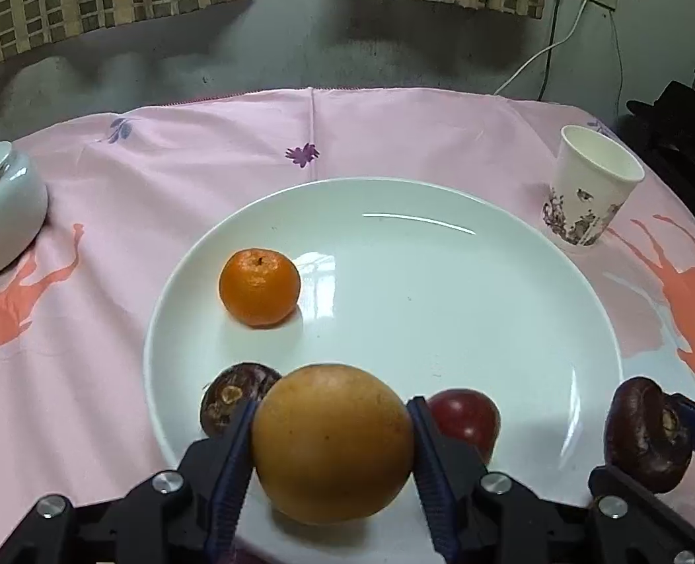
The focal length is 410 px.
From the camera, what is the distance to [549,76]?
0.865m

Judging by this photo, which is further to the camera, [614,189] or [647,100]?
[647,100]

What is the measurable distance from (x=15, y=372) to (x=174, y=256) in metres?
0.138

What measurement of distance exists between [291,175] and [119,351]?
7.71 inches

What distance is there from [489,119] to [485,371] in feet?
1.066

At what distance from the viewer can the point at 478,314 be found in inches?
9.44

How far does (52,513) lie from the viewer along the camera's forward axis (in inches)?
2.19

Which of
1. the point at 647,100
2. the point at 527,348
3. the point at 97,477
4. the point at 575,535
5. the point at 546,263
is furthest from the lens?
the point at 647,100

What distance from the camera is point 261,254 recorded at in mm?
216

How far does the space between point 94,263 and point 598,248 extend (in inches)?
15.61

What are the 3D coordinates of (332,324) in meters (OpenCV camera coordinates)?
(-0.008, 0.024, 0.231)

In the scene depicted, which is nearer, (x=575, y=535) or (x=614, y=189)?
(x=575, y=535)

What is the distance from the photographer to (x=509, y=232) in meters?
0.264

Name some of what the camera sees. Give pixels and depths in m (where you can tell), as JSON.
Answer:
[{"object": "large tan round fruit", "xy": [332, 444], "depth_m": 0.093}, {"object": "red fruit", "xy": [468, 418], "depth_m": 0.153}, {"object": "dark purple fruit", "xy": [647, 436], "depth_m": 0.097}, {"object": "dark brown fruit", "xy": [225, 397]}, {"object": "paper cup", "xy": [591, 187], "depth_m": 0.243}, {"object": "white plate", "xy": [463, 292], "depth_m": 0.251}]

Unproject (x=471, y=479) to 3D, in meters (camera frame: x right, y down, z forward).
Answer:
(0.028, 0.044, 0.081)

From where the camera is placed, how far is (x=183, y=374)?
186 millimetres

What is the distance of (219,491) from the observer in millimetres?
76

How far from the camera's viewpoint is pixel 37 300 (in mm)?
230
